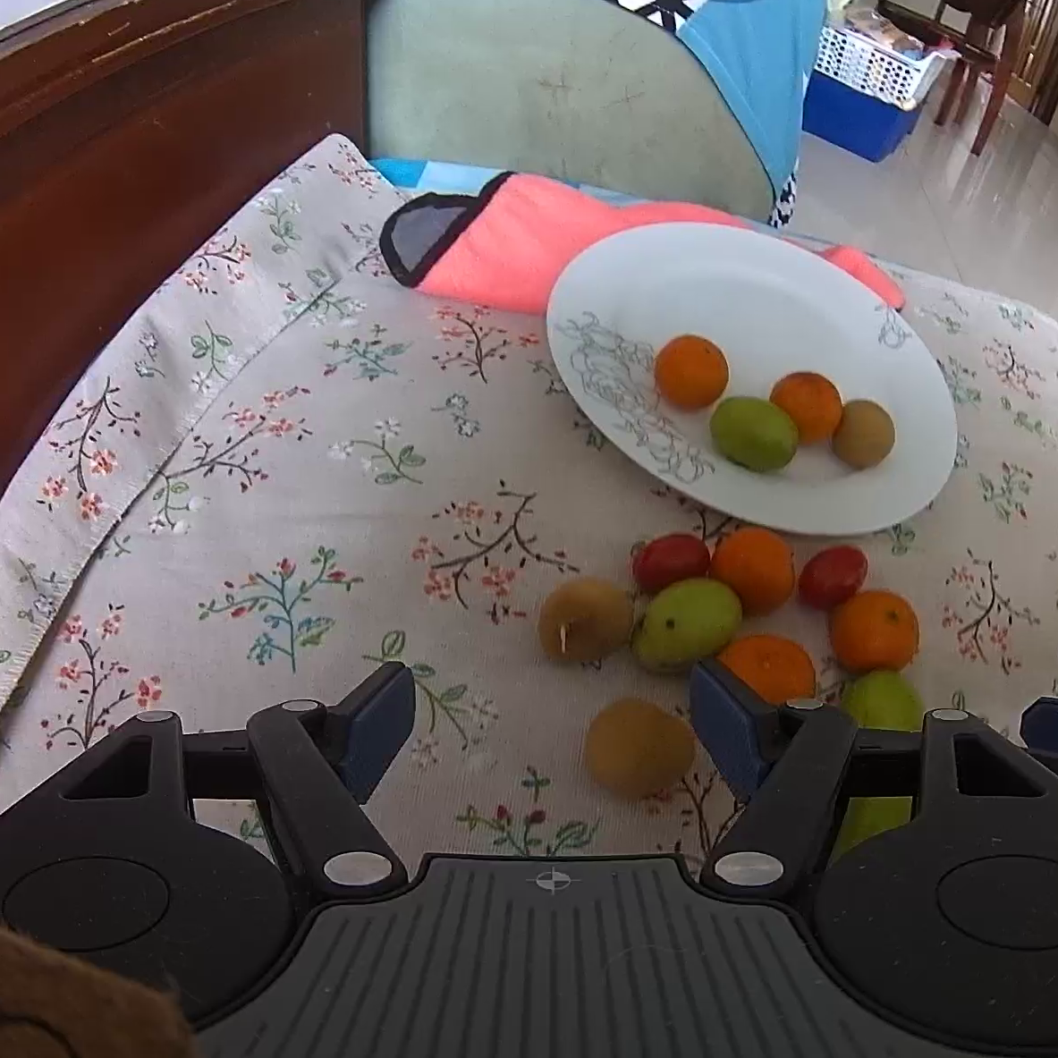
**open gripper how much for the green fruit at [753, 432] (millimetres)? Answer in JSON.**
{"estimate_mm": 36}

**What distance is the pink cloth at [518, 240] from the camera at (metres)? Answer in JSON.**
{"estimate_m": 0.318}

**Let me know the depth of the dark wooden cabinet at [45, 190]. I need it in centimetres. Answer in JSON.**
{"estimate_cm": 18.1}

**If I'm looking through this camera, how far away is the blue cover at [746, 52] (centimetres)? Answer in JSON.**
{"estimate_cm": 34.5}

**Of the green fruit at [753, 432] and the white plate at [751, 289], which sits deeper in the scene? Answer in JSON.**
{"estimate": "white plate"}

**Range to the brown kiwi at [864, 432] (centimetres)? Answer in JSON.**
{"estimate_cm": 25.7}

